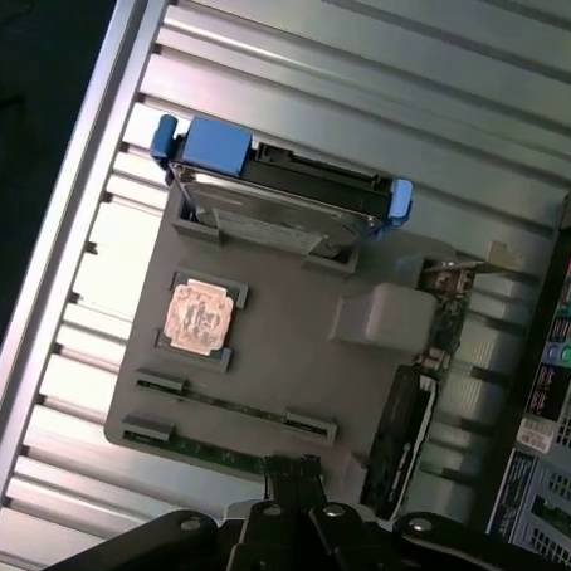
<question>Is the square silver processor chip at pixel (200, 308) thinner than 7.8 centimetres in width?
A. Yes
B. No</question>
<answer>A.</answer>
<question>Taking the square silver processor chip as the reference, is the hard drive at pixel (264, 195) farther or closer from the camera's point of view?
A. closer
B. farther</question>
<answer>A.</answer>
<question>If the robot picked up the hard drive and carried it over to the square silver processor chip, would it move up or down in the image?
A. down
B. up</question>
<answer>A.</answer>
